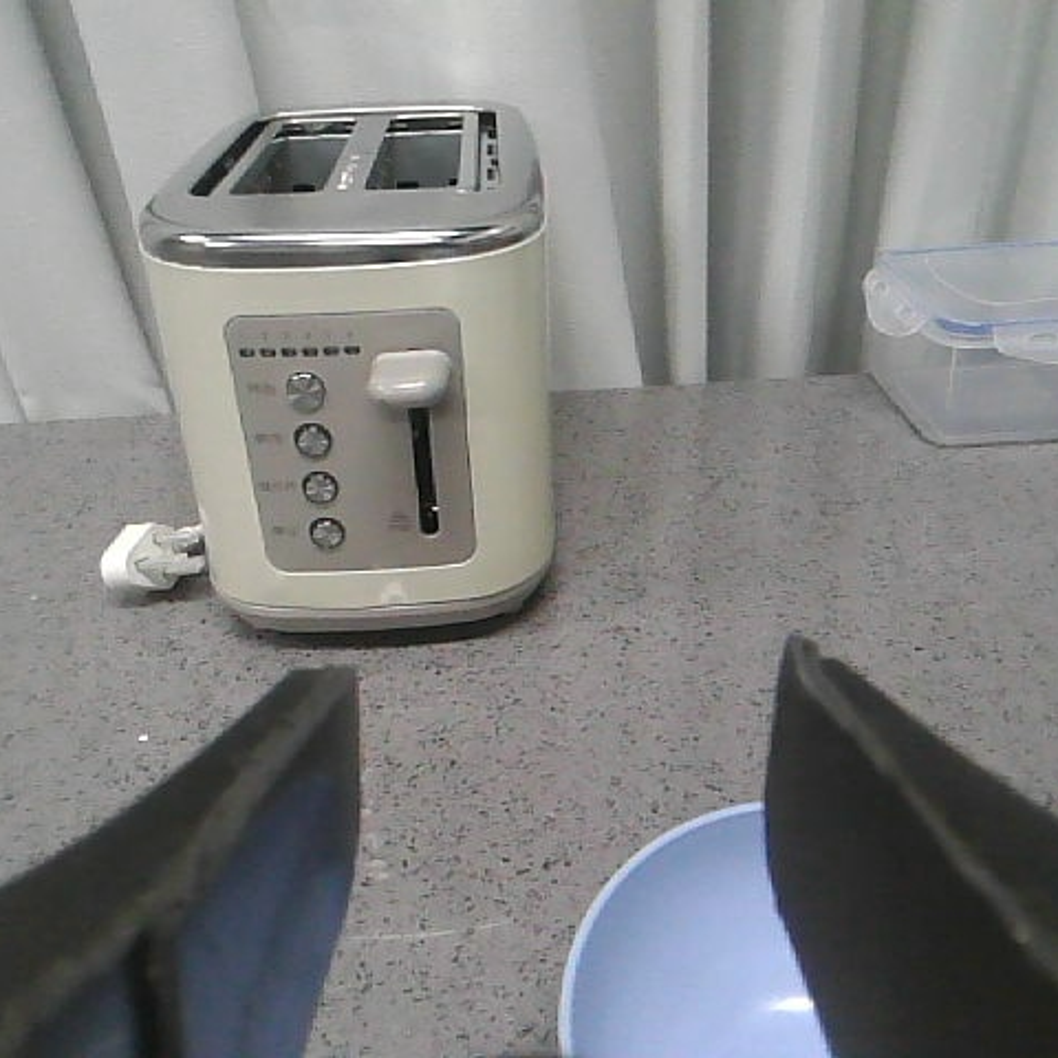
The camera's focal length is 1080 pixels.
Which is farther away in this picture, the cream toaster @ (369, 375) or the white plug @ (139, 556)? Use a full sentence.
In this photo, of the cream toaster @ (369, 375) and the white plug @ (139, 556), the more distant one is the white plug.
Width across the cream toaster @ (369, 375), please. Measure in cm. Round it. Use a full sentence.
The width across the cream toaster @ (369, 375) works out to 14 centimetres.
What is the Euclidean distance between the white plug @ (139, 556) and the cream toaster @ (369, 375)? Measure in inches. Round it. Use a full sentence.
The white plug @ (139, 556) and the cream toaster @ (369, 375) are 7 inches apart.
